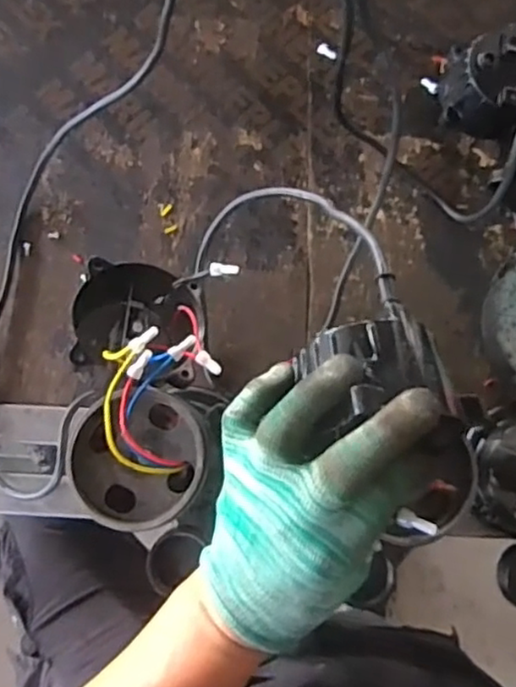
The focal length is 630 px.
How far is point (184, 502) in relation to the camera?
16.37 inches

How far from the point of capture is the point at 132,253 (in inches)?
25.47

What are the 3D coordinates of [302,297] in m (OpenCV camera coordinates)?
(0.045, -0.046, 0.627)

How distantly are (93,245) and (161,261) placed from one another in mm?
74

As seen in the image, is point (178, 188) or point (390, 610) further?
point (390, 610)

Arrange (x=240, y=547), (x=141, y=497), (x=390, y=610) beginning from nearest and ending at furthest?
1. (x=240, y=547)
2. (x=141, y=497)
3. (x=390, y=610)

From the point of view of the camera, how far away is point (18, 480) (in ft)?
2.017

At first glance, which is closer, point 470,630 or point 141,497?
point 141,497

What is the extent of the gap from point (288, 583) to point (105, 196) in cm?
46.4

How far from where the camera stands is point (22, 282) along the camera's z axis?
2.122 ft

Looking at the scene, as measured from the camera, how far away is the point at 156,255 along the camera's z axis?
64.3cm

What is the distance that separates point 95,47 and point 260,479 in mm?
562

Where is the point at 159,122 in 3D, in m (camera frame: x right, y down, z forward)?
(-0.105, -0.237, 0.669)

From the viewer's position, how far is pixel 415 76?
2.157ft

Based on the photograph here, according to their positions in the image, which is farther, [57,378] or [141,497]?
[57,378]

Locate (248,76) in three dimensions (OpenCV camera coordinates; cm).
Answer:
(-1.1, -29.3, 67.4)

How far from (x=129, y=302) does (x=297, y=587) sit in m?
0.260

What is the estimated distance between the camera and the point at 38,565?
2.145ft

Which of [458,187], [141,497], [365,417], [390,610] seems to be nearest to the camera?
[365,417]

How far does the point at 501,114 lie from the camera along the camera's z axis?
57.8 centimetres

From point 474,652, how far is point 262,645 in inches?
43.90

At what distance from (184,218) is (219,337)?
5.17 inches

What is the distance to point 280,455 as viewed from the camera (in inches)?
12.73
